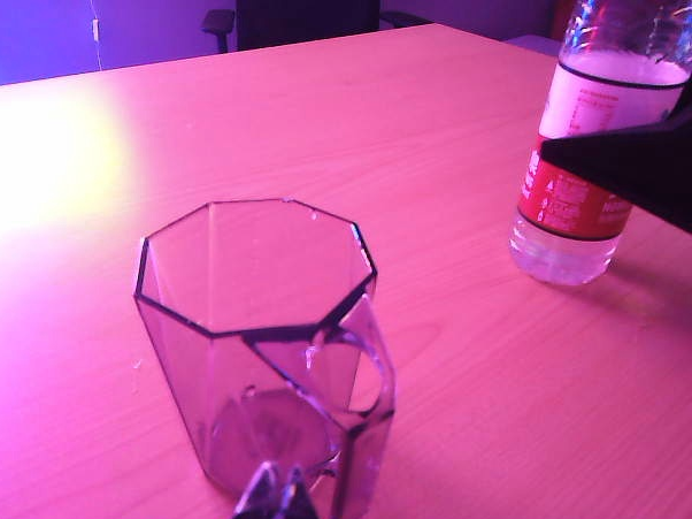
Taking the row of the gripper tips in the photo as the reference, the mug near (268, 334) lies above it.
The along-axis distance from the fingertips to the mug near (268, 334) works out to 56 millimetres.
